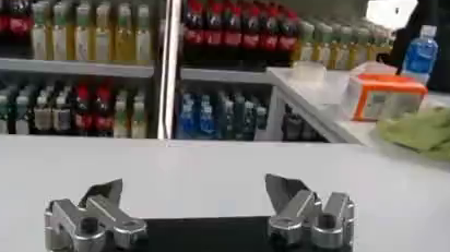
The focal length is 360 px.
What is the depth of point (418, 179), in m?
0.564
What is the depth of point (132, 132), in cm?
139.0
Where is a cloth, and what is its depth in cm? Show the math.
Pixel: (437, 130)
Edges: (426, 109), (430, 156)
Span in pixels = √((430 - 426)² + (156 - 109)²) = 47 px
True span ≈ 8.9 cm
Distance = focal length × true span / span in pixels = 360 × 8.9 / 47 = 68.2 cm
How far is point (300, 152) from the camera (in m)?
0.612
